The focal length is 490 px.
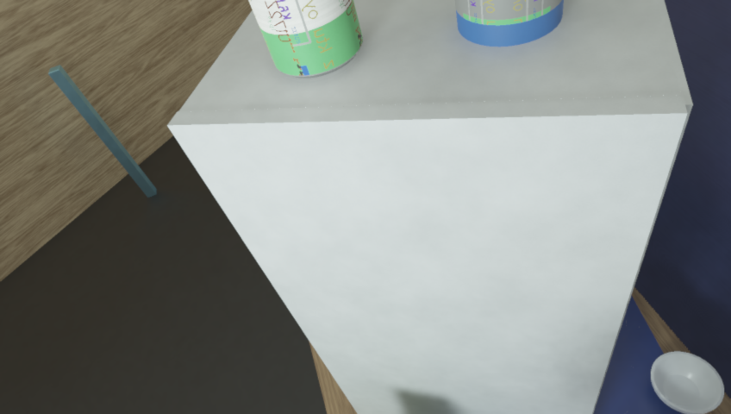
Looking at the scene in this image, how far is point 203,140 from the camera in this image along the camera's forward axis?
0.34m

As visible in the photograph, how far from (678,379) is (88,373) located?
6.992 feet

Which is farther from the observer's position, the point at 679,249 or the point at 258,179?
the point at 679,249

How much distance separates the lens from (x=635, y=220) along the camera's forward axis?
1.001 feet

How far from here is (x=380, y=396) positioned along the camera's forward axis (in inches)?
26.18

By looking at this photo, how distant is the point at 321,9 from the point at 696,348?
41.20 inches

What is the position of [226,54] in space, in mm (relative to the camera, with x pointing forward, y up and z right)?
(391, 120, -110)

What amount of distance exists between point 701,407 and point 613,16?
610 millimetres

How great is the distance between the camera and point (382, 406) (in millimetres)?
697

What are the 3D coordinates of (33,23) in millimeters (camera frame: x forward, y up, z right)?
(2310, 856, -1554)

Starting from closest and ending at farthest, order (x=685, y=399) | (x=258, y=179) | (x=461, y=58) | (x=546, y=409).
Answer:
(x=461, y=58)
(x=258, y=179)
(x=546, y=409)
(x=685, y=399)

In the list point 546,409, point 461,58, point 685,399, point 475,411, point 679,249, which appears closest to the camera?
point 461,58

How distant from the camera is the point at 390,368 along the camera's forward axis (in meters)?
0.58

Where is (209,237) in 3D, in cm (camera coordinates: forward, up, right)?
(241.8, -15.0, -76.1)

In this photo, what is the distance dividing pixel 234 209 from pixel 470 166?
0.20 meters

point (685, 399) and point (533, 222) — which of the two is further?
point (685, 399)

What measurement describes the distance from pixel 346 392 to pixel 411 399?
9.4 centimetres

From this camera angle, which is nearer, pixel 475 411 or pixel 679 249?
pixel 475 411

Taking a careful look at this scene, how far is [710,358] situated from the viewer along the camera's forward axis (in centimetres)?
95.1

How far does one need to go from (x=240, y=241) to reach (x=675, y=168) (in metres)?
1.90

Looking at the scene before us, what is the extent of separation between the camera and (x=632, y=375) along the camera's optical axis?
2.385 ft

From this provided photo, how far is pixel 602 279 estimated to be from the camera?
0.36 meters

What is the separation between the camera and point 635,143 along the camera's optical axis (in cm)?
26.2
